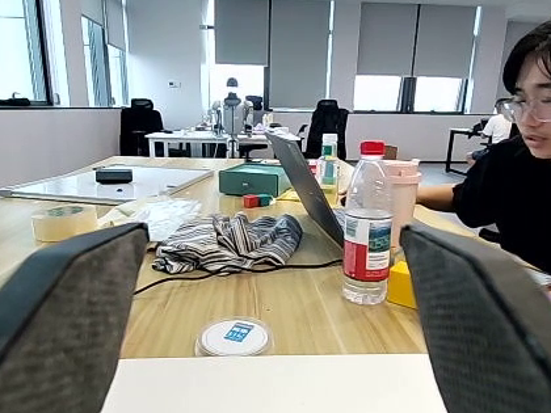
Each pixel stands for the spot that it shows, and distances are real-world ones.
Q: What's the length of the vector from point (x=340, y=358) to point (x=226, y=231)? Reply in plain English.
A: Approximately 35.3 cm.
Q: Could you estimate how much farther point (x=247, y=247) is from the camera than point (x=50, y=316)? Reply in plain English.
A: Depth difference is 61.8 cm.
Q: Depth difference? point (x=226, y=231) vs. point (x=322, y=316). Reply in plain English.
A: It's 19.3 cm farther away.
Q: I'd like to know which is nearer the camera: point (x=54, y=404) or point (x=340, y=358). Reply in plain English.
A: Looks like point (x=54, y=404).
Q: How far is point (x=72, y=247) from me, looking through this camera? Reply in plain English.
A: It's about 7.2 cm away.
